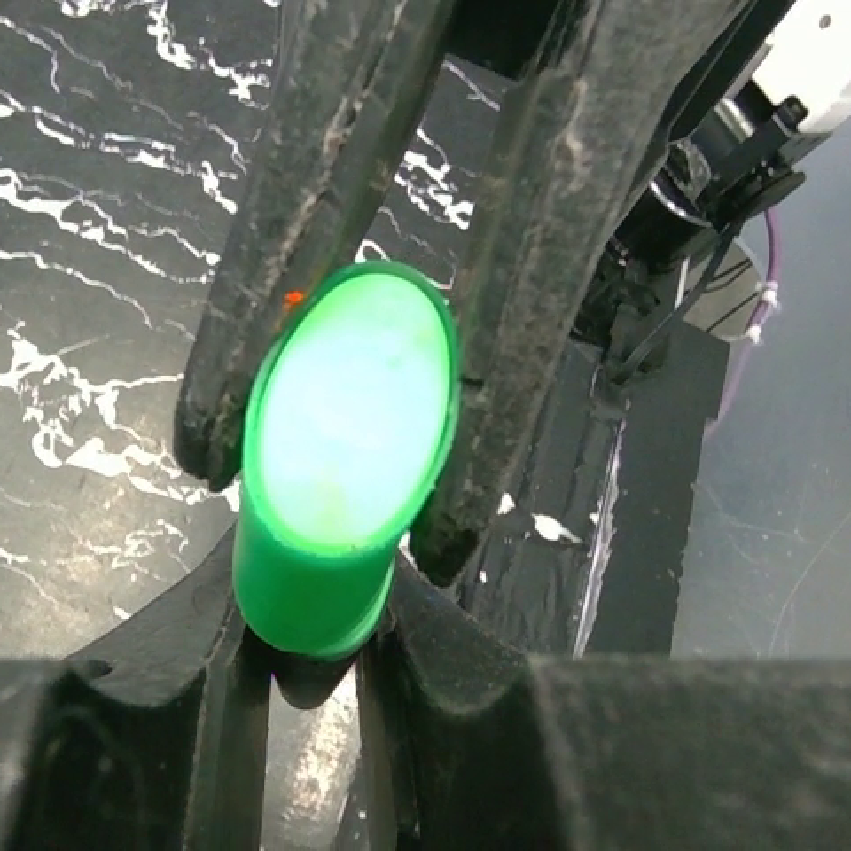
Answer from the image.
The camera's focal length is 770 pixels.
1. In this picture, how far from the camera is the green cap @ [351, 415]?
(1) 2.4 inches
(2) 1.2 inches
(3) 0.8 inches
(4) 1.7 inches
1
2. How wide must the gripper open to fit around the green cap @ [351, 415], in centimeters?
1.6 centimeters
